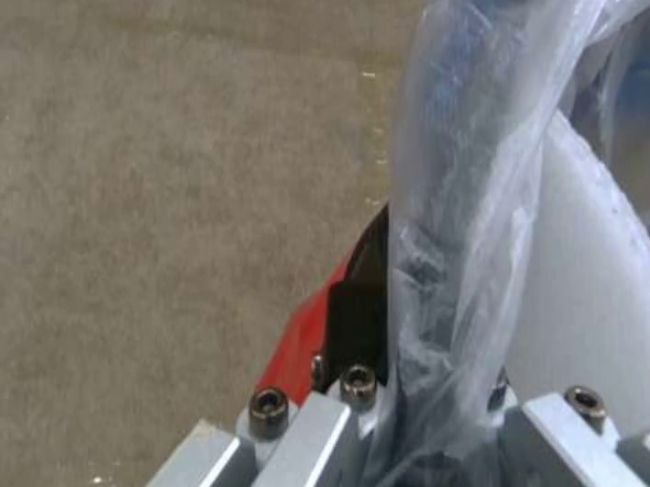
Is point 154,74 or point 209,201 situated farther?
point 154,74

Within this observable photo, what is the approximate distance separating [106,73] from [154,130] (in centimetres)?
13.3

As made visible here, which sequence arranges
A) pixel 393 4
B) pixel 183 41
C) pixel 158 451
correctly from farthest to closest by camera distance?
pixel 393 4 → pixel 183 41 → pixel 158 451

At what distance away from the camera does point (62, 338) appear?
1.734 feet

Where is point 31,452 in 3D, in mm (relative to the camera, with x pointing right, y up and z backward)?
(-300, -161, -465)

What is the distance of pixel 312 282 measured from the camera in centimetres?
60.8

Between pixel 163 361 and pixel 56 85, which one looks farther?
pixel 56 85

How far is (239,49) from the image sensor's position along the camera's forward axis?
84.3 cm

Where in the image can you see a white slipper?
[592, 310]

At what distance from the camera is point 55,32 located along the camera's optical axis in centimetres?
80.0

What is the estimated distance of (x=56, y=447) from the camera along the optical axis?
470mm

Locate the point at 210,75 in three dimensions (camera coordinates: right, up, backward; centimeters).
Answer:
(-19.8, 21.7, -79.6)

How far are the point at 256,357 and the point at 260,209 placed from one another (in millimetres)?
184

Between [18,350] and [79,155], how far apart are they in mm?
241

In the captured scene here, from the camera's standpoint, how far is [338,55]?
87.4cm

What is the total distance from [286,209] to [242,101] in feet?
0.64

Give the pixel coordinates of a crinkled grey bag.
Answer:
[462, 201]

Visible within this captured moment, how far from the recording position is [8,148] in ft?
2.17

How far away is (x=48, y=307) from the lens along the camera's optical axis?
0.55 metres
